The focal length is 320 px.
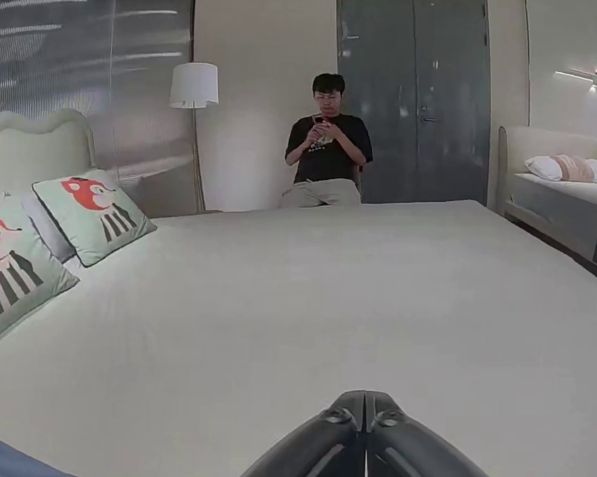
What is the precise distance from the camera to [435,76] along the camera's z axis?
8.352ft

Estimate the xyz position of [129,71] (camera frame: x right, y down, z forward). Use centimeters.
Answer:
(-126.9, -117.5, 193.2)

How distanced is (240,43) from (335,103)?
156.0 centimetres

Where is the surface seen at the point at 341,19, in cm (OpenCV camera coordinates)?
(28.5, -205.1, 252.9)

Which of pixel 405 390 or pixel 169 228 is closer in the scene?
pixel 405 390

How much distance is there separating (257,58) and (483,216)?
101.55 inches

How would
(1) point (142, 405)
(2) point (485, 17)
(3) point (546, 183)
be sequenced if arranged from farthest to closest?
(2) point (485, 17), (3) point (546, 183), (1) point (142, 405)

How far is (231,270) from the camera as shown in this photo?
0.824 meters

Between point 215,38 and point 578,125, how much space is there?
12.597 ft

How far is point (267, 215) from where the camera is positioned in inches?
54.22

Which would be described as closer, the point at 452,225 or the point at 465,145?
the point at 452,225

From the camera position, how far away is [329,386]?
388mm

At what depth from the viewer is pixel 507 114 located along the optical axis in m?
2.505

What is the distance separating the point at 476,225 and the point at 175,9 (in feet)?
10.127

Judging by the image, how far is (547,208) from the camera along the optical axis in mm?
1866

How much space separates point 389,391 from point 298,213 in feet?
3.433

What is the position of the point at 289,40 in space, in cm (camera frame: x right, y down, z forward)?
(-17.5, -184.0, 264.9)

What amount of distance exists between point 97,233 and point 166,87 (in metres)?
1.898

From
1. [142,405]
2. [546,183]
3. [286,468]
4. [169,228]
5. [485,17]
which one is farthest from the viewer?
[485,17]

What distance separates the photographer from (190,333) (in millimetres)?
554

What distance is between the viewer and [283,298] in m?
0.641

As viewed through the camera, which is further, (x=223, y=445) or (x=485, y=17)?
(x=485, y=17)

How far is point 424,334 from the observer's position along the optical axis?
463 mm
